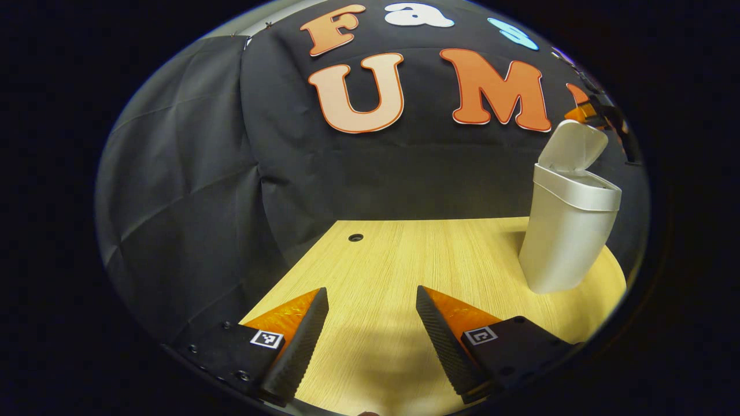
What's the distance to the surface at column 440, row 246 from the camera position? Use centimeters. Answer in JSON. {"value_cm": 51.8}
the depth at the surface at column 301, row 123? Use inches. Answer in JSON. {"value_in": 22.8}
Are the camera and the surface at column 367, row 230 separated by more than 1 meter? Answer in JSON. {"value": false}
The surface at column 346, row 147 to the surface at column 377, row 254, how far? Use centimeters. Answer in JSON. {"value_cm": 41.7}
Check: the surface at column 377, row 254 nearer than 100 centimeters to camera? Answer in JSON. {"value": true}
